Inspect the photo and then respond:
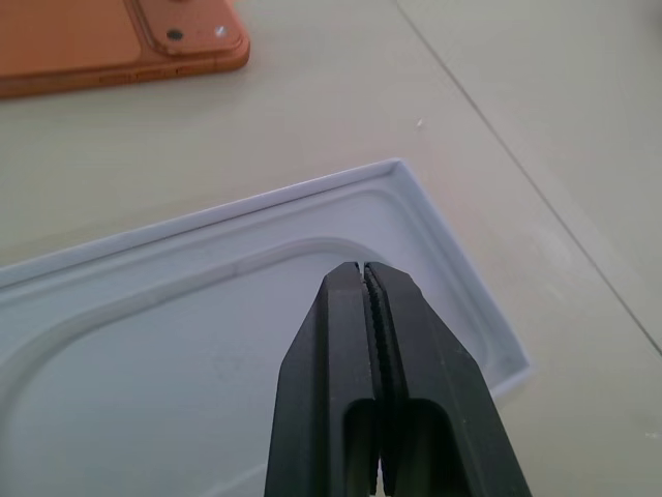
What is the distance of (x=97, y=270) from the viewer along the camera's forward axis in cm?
13.9

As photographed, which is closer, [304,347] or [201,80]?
[304,347]

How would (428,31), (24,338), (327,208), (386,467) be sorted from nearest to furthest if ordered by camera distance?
(386,467) < (24,338) < (327,208) < (428,31)

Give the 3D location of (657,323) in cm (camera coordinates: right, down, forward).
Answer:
(15.8, 3.6, 19.3)

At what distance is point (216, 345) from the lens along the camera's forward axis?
0.443 ft

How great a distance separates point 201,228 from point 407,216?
87 millimetres

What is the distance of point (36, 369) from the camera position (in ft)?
0.40

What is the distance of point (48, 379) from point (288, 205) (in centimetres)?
10.0

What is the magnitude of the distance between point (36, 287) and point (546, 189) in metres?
0.24

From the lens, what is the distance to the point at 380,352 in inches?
2.62

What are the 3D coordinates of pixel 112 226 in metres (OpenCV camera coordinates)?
(-0.078, -0.008, 0.148)

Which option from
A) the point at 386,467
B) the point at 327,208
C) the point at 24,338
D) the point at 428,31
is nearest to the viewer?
the point at 386,467

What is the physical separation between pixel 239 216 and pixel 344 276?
3.34 inches

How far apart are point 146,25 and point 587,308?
0.794ft

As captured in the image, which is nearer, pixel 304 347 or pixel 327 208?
pixel 304 347

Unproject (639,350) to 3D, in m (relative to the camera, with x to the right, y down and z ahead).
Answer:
(0.141, 0.046, 0.182)

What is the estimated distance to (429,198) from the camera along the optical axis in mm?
182

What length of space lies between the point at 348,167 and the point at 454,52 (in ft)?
0.46

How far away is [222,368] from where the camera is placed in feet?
0.43

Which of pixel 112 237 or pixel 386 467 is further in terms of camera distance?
pixel 112 237

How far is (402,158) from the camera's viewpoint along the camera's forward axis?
0.667 ft

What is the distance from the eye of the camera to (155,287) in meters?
0.14

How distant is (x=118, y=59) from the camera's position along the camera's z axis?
17.6cm
